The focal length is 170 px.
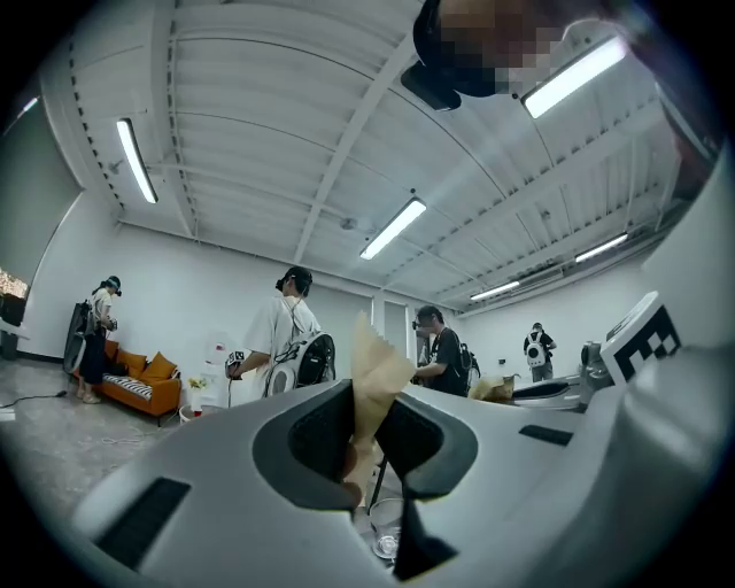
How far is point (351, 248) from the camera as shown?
8.979 ft

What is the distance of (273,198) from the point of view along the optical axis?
179.9 cm

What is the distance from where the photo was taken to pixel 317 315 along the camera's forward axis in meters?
2.973

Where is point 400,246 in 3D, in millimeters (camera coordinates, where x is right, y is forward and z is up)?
(564, 2632, 742)

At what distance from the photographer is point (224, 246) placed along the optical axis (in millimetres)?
2260

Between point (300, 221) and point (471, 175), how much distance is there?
6.974ft

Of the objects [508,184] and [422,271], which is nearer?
[508,184]

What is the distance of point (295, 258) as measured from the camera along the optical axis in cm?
269.7

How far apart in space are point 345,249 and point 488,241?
231.2 cm

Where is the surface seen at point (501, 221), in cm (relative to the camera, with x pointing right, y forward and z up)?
(165.7, 168.6, 87.9)

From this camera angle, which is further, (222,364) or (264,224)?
(264,224)

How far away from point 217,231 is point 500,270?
5189mm

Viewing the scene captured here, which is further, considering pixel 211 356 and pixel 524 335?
pixel 524 335

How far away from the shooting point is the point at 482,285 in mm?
3266

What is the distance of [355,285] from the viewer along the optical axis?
3521 mm

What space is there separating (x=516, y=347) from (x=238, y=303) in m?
5.513

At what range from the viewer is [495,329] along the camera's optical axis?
3592 mm

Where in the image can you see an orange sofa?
(138, 386)
